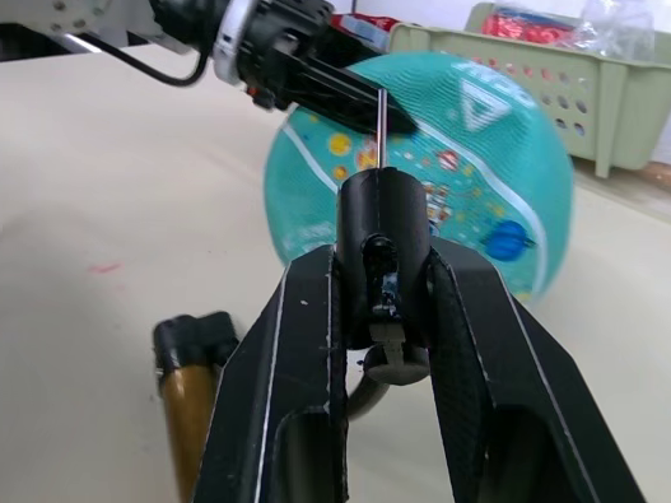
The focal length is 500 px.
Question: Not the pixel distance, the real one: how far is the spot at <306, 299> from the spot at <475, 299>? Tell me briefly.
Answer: ~2.5 centimetres

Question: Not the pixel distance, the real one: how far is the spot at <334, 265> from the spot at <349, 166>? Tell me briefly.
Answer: ~18.3 centimetres

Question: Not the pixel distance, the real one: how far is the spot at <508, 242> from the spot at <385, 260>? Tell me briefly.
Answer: ~16.4 centimetres

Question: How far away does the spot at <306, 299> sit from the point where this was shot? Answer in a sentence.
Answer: The spot at <306, 299> sits about 7.6 centimetres away.

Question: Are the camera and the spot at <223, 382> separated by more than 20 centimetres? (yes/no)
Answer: No

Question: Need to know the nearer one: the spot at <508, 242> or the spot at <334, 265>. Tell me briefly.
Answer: The spot at <334, 265>, I think.

